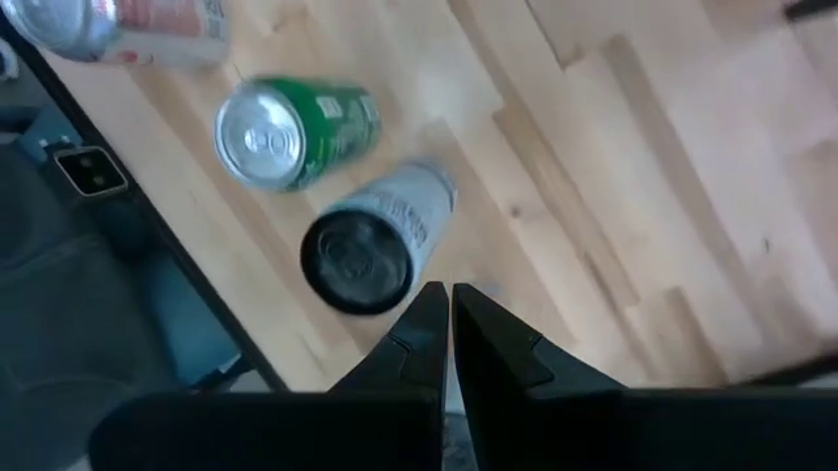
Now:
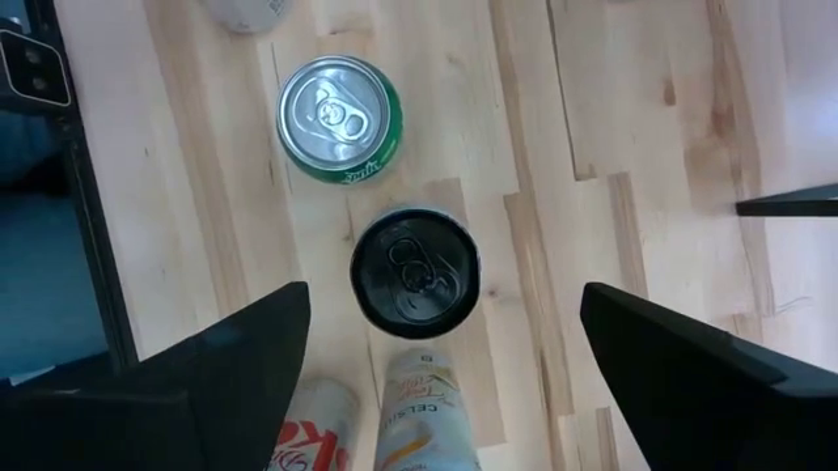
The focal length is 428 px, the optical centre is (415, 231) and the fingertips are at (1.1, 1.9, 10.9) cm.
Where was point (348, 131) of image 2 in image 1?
[277, 147]
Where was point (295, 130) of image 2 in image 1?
[240, 162]
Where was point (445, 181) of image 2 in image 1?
[430, 124]
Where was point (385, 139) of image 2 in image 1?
[308, 141]
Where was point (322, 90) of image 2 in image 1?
[243, 122]
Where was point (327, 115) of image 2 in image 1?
[256, 141]
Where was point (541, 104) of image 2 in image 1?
[498, 4]
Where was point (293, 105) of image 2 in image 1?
[229, 143]
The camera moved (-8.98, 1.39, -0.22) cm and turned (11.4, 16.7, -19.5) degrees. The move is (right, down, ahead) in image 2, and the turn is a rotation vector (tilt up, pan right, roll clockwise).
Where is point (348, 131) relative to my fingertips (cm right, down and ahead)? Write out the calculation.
Match in image 1: (277, 147)
Lens distortion: small
Corrected for the turn = (277, 147) rotated by (-11.4, -16.7, 19.5) degrees = (158, 159)
Disparity in x = 158 - 348 = -190 px
Pixels from centre = 158 - 415 = -257 px
Depth = (focal length × move right - pixels from centre × move ahead) / disparity = (428 × (-8.98) - (-257) × (-0.22)) / (-190) = (-3843.44 - 56.54) / (-190) = -3899.98 / (-190) = 20.5 cm
Right of the camera = (x - centre x) × depth / focal length = (348 - 415) × 20.5 / 428 = -3.2 cm
Down from the camera = (y - centre y) × depth / focal length = (131 - 231) × 20.5 / 428 = -4.8 cm
Offset = (right, down, depth) - fingertips = (-3.2, -4.8, 20.5) - (1.1, 1.9, 10.9) = (-4.3, -6.7, 9.6) cm
Is that point where the fingertips would close? no
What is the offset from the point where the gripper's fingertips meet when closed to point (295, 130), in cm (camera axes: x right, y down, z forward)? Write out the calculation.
Match in image 1: (240, 162)
Lens distortion: small
Corrected for the turn = (240, 162) rotated by (-11.4, -16.7, 19.5) degrees = (106, 157)
Disparity in x = 106 - 295 = -189 px
Pixels from centre = 106 - 415 = -309 px
Depth = (focal length × move right - pixels from centre × move ahead) / disparity = (428 × (-8.98) - (-309) × (-0.22)) / (-189) = (-3843.44 - 67.98) / (-189) = -3911.42 / (-189) = 20.7 cm
Right of the camera = (x - centre x) × depth / focal length = (295 - 415) × 20.7 / 428 = -5.8 cm
Down from the camera = (y - centre y) × depth / focal length = (130 - 231) × 20.7 / 428 = -4.9 cm
Offset = (right, down, depth) - fingertips = (-5.8, -4.9, 20.7) - (1.1, 1.9, 10.9) = (-6.9, -6.8, 9.8) cm
Is that point where the fingertips would close? no
